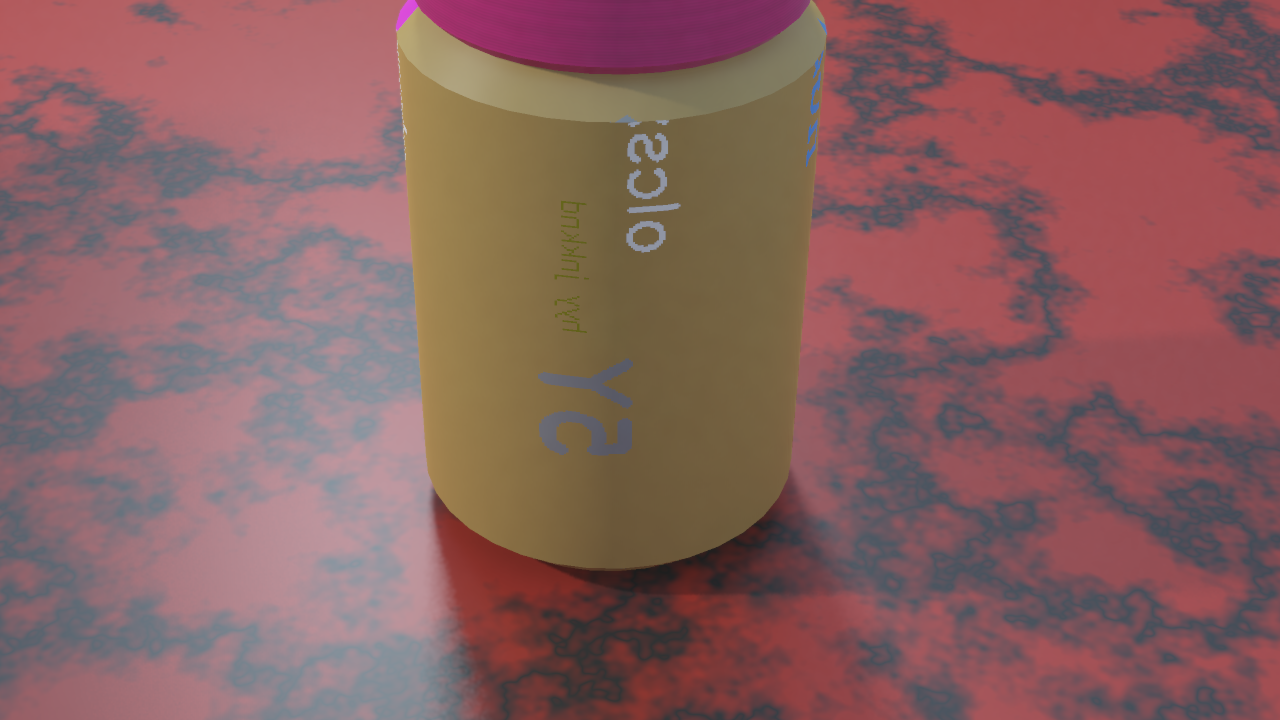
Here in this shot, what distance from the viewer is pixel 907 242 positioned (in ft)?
1.26

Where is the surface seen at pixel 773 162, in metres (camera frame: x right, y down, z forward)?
(0.020, -0.029, 0.256)

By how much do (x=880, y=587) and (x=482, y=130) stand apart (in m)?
0.10

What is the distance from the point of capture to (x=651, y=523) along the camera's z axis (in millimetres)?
284

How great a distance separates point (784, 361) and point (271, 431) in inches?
4.02

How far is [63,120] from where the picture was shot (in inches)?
16.75

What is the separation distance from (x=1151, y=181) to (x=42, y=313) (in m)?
0.25

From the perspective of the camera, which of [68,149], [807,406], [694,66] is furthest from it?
[68,149]

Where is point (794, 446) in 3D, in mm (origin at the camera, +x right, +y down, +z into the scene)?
(29, 16, 325)

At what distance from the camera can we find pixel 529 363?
10.52 inches

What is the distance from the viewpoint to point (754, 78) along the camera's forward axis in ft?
0.81

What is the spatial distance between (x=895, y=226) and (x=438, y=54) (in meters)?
0.16

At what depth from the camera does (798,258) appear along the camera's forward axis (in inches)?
10.87

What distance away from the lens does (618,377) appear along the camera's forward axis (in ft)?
0.87

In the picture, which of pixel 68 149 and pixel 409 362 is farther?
pixel 68 149

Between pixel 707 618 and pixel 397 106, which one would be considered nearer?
pixel 707 618

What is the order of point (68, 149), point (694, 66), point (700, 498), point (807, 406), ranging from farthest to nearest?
point (68, 149) → point (807, 406) → point (700, 498) → point (694, 66)

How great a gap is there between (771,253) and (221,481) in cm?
11.3

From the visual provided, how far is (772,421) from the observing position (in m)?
0.29

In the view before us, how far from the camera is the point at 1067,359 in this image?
35.0 cm

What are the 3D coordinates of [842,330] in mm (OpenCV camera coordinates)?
(41, -6, 357)

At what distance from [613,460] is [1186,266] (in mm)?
165

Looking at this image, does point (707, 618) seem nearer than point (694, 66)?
No
